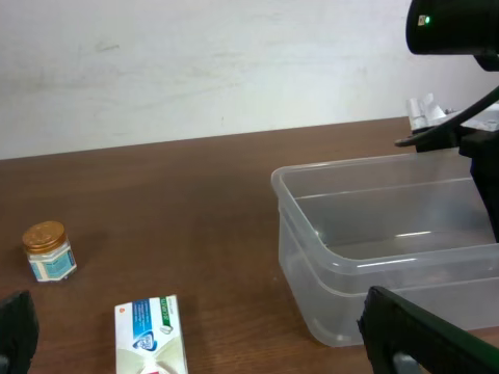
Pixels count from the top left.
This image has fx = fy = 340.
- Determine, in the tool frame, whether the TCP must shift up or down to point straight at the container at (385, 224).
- In the gripper's frame, pointing straight at the container at (385, 224) requires the gripper to move down.
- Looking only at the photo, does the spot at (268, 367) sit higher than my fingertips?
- No.
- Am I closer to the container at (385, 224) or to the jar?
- Out of the container at (385, 224) and the jar, the TCP is closer to the jar.
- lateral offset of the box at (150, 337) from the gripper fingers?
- The off-center distance of the box at (150, 337) from the gripper centerline is 3.9 centimeters to the left.
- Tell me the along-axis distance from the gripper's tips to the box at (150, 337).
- Along the gripper's pointing direction, the box at (150, 337) lies ahead of the fingertips by 10.4 centimeters.
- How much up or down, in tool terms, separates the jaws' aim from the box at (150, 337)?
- The vertical component of the box at (150, 337)'s offset from the gripper axis, in the wrist image, is 13.6 centimeters down.
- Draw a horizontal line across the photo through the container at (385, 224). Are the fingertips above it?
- No.
